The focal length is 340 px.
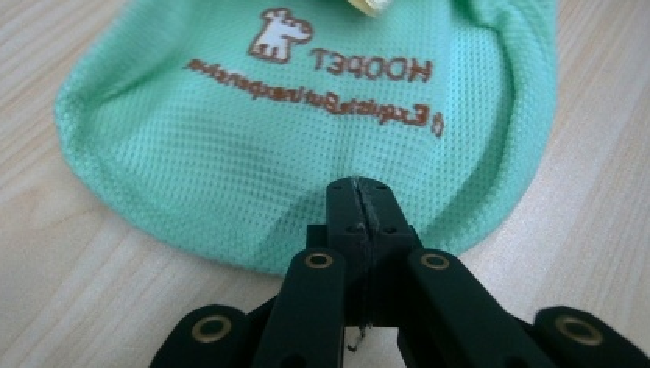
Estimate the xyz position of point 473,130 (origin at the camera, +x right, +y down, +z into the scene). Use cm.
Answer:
(5.4, -2.0, 12.3)

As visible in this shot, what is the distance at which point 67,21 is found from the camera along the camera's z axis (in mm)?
129

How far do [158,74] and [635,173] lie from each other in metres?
0.17

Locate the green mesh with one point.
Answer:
(253, 145)

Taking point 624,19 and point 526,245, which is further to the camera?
point 624,19

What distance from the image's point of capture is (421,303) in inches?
2.48

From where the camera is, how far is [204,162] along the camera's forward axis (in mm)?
96

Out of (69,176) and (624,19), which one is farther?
(624,19)

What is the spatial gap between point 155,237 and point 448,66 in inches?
4.72

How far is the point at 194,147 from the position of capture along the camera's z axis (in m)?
0.10

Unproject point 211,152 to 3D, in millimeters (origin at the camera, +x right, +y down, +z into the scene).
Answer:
(-33, -9, 97)

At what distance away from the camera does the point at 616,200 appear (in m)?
0.12

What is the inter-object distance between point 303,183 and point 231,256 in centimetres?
2.8

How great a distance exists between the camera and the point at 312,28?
5.18 inches

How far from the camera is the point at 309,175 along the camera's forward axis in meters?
0.10

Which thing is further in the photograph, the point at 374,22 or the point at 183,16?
the point at 374,22

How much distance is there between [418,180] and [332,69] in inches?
2.20

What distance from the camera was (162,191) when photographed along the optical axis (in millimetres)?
94
